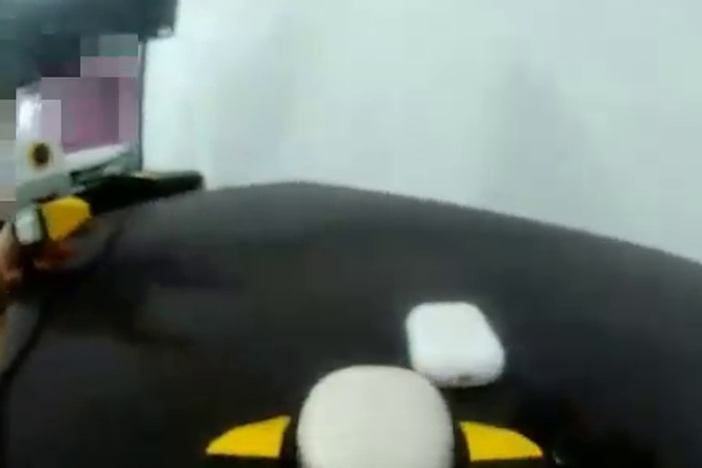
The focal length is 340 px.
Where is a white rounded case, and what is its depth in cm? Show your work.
Position in the image: (455, 343)
Edge pixels: (408, 344), (502, 344)
Apparent span = 502 - 408 = 94 px
Actual span ~ 4.5 cm
Depth = focal length * actual span / apparent span = 340 * 4.5 / 94 = 16.3 cm
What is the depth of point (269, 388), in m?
0.140
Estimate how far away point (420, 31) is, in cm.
56.4
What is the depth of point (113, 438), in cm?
9.4
